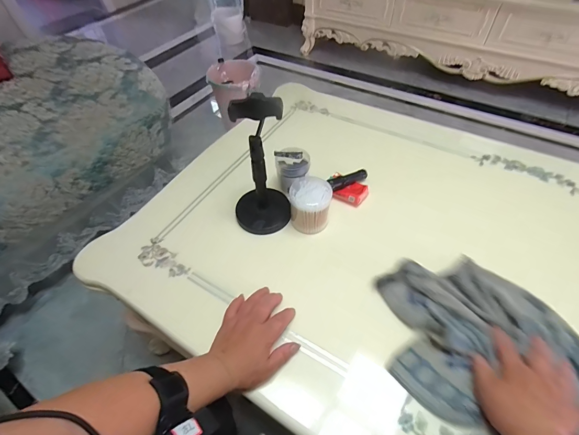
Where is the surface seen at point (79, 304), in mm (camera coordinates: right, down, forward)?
(-694, 287, 1036)

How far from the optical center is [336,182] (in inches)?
25.18

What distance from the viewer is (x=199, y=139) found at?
158.4 centimetres

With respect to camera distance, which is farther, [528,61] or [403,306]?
[528,61]

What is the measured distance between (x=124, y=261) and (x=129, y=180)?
74.4cm

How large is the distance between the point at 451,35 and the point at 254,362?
184.5cm

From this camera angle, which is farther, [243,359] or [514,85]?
[514,85]

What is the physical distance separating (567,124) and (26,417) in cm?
204.3

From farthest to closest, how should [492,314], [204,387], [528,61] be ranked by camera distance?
[528,61] → [492,314] → [204,387]

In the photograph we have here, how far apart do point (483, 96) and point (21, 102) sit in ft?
7.160

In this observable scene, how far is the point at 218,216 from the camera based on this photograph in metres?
0.662

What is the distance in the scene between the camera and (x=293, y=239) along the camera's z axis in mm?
680

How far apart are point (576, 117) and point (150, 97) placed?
1.877m

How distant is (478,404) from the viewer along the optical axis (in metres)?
0.409

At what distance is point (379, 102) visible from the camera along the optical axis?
6.036 feet

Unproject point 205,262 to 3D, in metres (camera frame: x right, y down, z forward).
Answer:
(-0.163, 0.087, 0.607)

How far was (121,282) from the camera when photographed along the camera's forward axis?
0.540 metres

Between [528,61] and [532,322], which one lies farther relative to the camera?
[528,61]

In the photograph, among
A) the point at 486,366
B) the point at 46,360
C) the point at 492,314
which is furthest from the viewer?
the point at 46,360

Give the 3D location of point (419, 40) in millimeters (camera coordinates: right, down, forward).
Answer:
(701, -959, 1695)

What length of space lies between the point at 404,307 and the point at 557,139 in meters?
1.578

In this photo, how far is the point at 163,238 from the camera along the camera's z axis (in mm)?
597

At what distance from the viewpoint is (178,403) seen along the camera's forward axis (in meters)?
0.330
